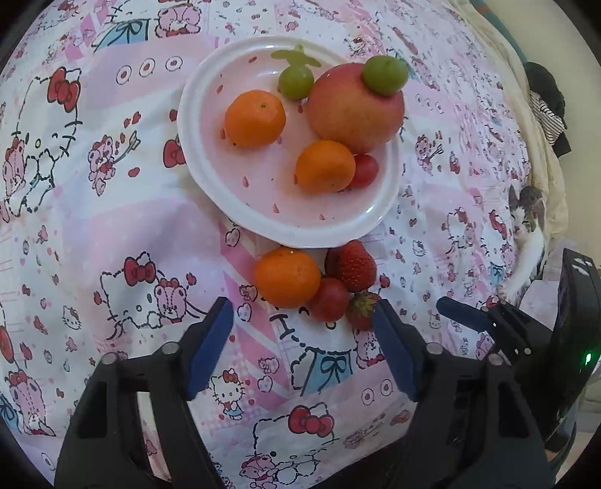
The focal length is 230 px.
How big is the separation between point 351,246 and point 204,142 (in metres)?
0.125

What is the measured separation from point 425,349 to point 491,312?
0.482 feet

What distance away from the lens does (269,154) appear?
0.171 meters

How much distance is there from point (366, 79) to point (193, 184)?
13.7 cm

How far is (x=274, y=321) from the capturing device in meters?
0.159

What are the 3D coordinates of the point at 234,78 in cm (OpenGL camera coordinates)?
(-5.5, 13.3, -14.9)

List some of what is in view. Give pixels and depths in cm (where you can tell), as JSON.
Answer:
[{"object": "cat", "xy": [526, 222]}, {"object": "Hello Kitty cloth", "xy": [112, 210], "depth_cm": 10.9}, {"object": "cherry tomato", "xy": [366, 171], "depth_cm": 18.2}, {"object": "white plate", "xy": [210, 187], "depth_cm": 13.0}, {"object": "apple", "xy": [349, 109], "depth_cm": 13.9}]

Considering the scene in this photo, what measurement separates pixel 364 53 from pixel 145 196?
259mm

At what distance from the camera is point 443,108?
0.245 m

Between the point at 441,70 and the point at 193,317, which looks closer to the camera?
the point at 193,317

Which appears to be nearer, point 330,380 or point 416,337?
point 416,337

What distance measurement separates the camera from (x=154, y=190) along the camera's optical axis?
0.123 m

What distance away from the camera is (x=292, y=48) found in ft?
0.526

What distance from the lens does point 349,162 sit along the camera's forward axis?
157 mm

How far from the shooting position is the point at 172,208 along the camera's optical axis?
5.00 inches

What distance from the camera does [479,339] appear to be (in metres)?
0.239

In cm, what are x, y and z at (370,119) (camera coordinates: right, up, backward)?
(4.8, 8.6, -14.1)

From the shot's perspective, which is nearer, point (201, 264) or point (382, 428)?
point (201, 264)
